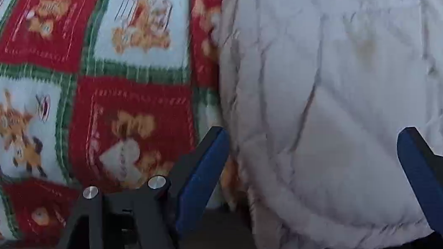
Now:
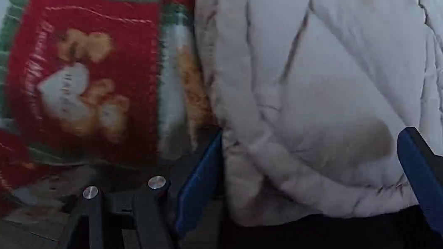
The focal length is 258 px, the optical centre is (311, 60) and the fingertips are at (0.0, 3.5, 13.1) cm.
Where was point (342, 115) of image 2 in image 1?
[345, 173]
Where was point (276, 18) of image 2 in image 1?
[286, 98]
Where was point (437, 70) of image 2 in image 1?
[441, 117]
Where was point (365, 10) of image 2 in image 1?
[368, 74]
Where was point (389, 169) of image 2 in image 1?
[390, 210]
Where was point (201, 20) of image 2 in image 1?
[226, 102]
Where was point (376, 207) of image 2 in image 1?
[380, 242]
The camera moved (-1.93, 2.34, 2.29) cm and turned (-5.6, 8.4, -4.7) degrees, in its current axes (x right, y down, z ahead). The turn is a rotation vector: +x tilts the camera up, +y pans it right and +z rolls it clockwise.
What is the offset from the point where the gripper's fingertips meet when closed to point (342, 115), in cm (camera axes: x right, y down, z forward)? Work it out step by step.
In image 1: (345, 173)
Lens distortion: large, but it has little effect on this depth
Corrected for the turn = (345, 173) rotated by (5.6, -8.4, 4.7) degrees = (298, 144)
Parallax in x = 298 - 342 = -44 px
Pixels from centre = 298 - 311 = -13 px
Depth = (focal length * move right - pixels from centre * move ahead) / parallax = (258 * (-1.93) - (-13) * 2.29) / (-44) = (-497.94 - (-29.77)) / (-44) = -468.17 / (-44) = 10.6 cm
Right of the camera = (x - centre x) * depth / focal length = (342 - 311) * 10.6 / 258 = 1.3 cm
Down from the camera = (y - centre y) * depth / focal length = (115 - 60) * 10.6 / 258 = 2.3 cm
From the fingertips = (right, down, depth) - fingertips = (1.3, 2.3, 10.6) - (0.0, 3.5, 13.1) = (1.3, -1.2, -2.5) cm
Between the fingers? maybe
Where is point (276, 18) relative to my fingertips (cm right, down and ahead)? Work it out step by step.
In image 1: (286, 98)
Lens distortion: small
Corrected for the turn = (286, 98) rotated by (5.6, -8.4, 4.7) degrees = (245, 69)
Parallax in y = 69 - 18 = 51 px
Pixels from centre = 69 - 60 = 9 px
Depth = (focal length * move down - pixels from centre * move ahead) / parallax = (258 * 2.34 - 9 * 2.29) / 51 = (603.72 - 20.61) / 51 = 583.11 / 51 = 11.4 cm
Right of the camera = (x - centre x) * depth / focal length = (276 - 311) * 11.4 / 258 = -1.5 cm
Down from the camera = (y - centre y) * depth / focal length = (18 - 60) * 11.4 / 258 = -1.9 cm
From the fingertips = (right, down, depth) - fingertips = (-1.5, -1.9, 11.4) - (0.0, 3.5, 13.1) = (-1.5, -5.4, -1.7) cm
Between the fingers? no
